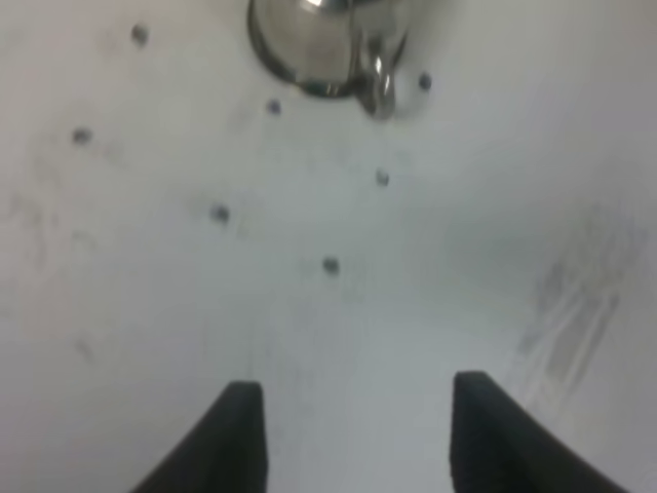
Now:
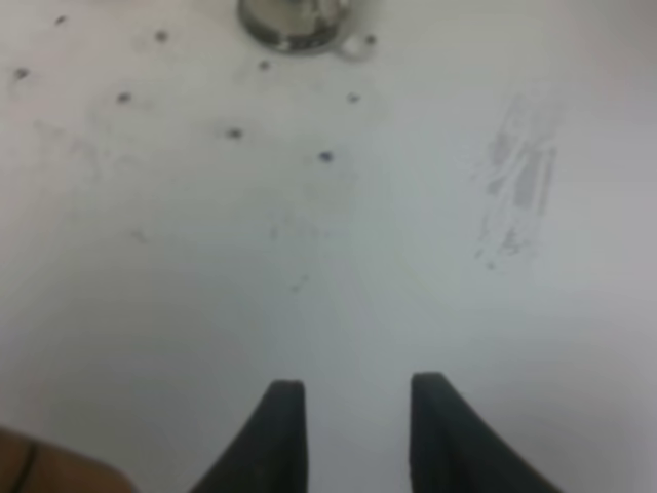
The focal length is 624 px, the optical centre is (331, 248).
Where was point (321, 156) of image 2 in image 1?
[326, 264]
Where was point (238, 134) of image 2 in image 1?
[226, 215]
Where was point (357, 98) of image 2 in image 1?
[387, 179]
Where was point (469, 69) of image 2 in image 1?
[544, 150]
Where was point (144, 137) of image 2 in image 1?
[102, 205]
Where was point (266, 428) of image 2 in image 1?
on the gripper
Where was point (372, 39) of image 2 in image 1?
[424, 82]
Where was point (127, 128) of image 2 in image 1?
[82, 189]
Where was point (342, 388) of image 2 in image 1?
out of view
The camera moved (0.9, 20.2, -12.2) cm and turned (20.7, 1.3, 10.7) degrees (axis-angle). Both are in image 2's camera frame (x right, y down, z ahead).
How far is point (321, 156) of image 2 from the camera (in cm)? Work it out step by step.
Same point in image 1: (326, 264)
Lens distortion: small
With the camera's turn undone = (326, 264) rotated by (-20.7, -1.3, -10.7) degrees = (336, 503)
Parallax in y = 503 - 156 = 347 px
Pixels from centre = 503 - 248 = 255 px
Depth = (focal length * move down - pixels from centre * move ahead) / parallax = (624 * 20.2 - 255 * (-12.2)) / 347 = (12604.8 - (-3111)) / 347 = 15715.8 / 347 = 45.3 cm
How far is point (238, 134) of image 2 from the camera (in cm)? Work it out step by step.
Same point in image 1: (226, 215)
Lens distortion: small
With the camera's turn undone = (226, 215) rotated by (-20.7, -1.3, -10.7) degrees = (223, 469)
Parallax in y = 469 - 134 = 335 px
Pixels from centre = 469 - 248 = 221 px
Depth = (focal length * move down - pixels from centre * move ahead) / parallax = (624 * 20.2 - 221 * (-12.2)) / 335 = (12604.8 - (-2696.2)) / 335 = 15301 / 335 = 45.7 cm
